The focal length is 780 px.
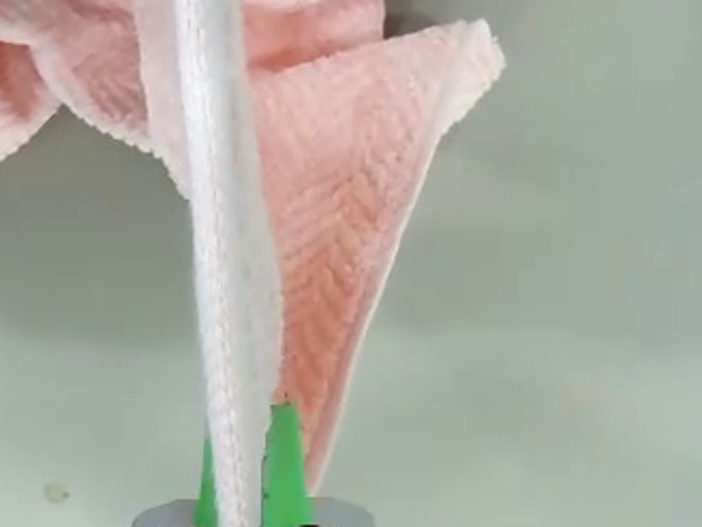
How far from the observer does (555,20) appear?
43.4 centimetres

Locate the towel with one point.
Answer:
(217, 148)

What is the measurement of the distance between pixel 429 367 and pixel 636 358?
0.443 ft

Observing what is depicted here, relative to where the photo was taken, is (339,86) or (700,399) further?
(700,399)

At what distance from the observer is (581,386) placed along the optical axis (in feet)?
1.580

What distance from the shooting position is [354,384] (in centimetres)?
49.2

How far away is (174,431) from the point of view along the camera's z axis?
1.658 feet

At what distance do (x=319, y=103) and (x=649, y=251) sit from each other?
0.791 ft

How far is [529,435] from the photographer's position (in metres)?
0.491

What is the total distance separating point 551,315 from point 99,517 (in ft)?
1.136

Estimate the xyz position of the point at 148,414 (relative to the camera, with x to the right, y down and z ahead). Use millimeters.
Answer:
(-135, 103, 505)

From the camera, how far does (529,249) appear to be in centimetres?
46.5

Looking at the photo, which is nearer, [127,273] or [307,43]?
[307,43]

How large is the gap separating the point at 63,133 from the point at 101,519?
0.914 ft

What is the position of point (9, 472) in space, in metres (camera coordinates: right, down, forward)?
(-0.251, 0.158, 0.525)

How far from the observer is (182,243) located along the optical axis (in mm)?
477

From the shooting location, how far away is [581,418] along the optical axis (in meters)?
0.487
